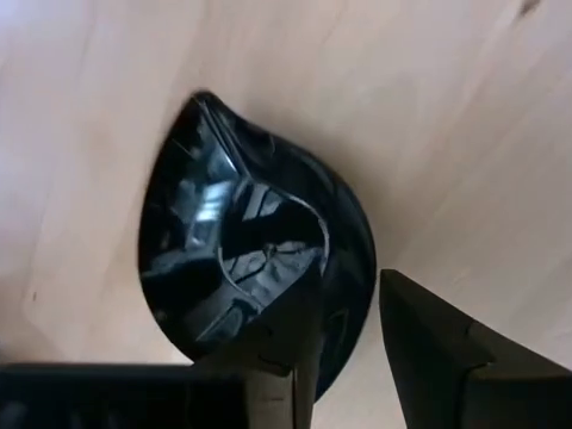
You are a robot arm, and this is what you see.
the glossy black teardrop-shaped mini dish at (x=240, y=280) distance from lens: 134 millimeters
depth to pixel (x=370, y=180): 121 millimeters
nearest to cam (pixel (x=255, y=328)|pixel (x=117, y=335)): Pixel (x=255, y=328)
closer: pixel (x=104, y=252) or pixel (x=543, y=286): Pixel (x=543, y=286)
pixel (x=217, y=209) camera range: 132 millimeters
pixel (x=533, y=236) depth from viewpoint: 105 millimeters
Euclidean the glossy black teardrop-shaped mini dish at (x=240, y=280)–pixel (x=370, y=180): 56 millimeters
pixel (x=255, y=328) / pixel (x=217, y=209) distance: 69 millimeters
